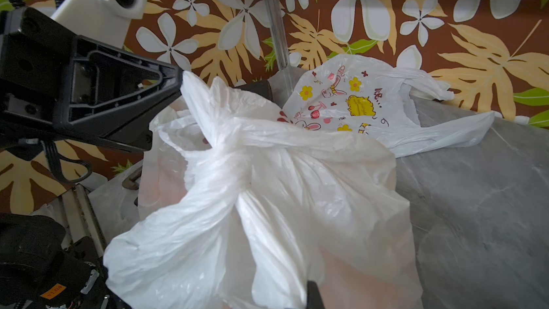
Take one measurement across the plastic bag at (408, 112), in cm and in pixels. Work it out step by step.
True span ≈ 44.1 cm
Opposite edges: (299, 79), (483, 136)
Span in pixels = √((483 - 299)² + (136 - 79)²) = 193 px
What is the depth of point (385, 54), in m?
0.61
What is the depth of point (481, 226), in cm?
33.4
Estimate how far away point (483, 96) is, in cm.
50.6
